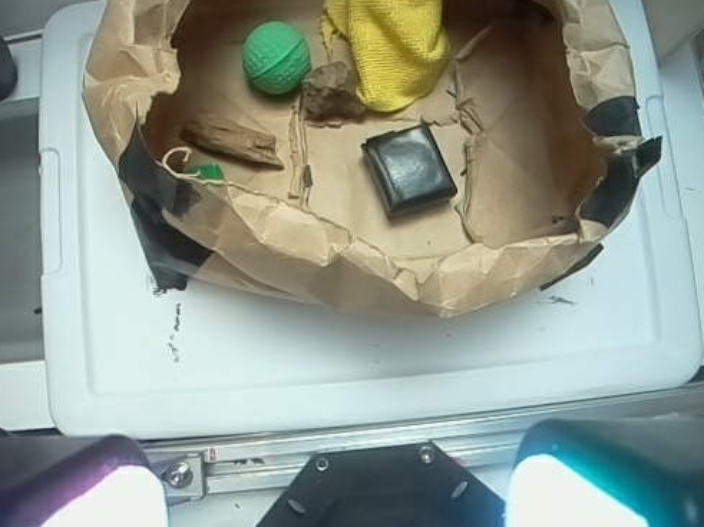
Query: For the black box, is its width over 6 centimetres? Reply YES or NO.
Result: NO
Query: Distance of the black box from the lens?
Result: about 26.6 centimetres
